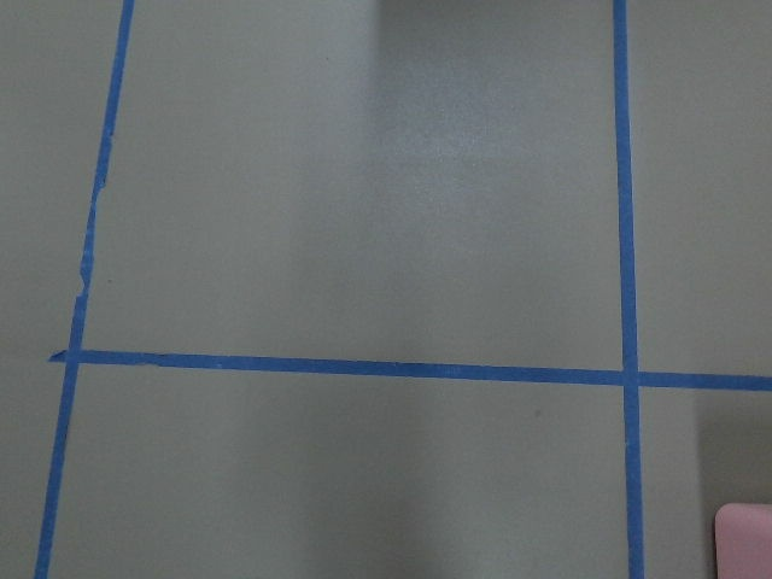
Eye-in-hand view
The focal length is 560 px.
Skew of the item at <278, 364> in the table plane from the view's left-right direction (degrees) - 2 degrees
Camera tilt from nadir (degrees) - 11 degrees
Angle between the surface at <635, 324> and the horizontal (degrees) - 0 degrees
